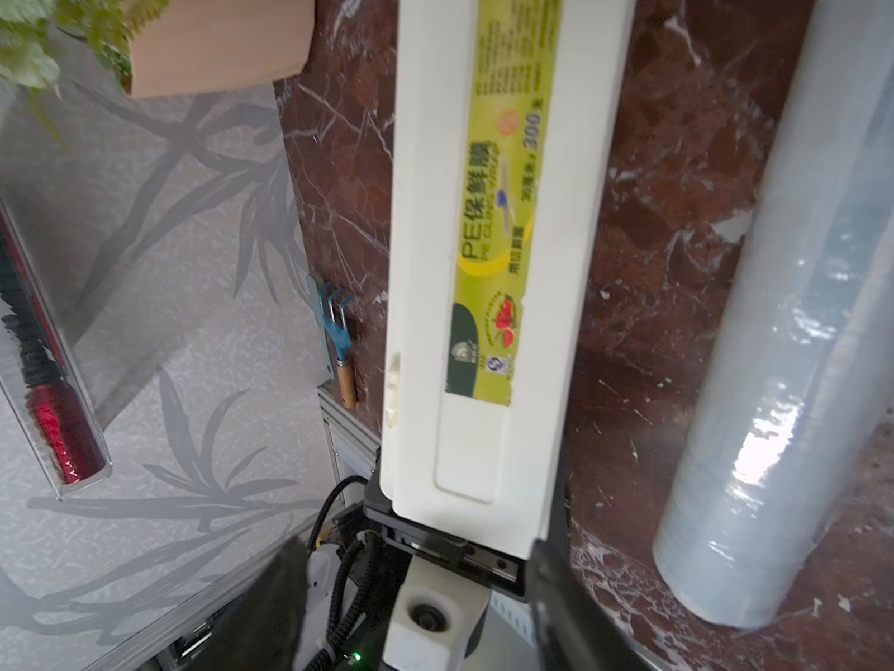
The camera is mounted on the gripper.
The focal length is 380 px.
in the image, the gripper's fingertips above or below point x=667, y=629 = above
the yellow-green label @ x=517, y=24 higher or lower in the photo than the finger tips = higher
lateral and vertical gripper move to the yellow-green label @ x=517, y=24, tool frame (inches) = 1 right and 5 up
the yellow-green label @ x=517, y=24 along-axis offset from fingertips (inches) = 4
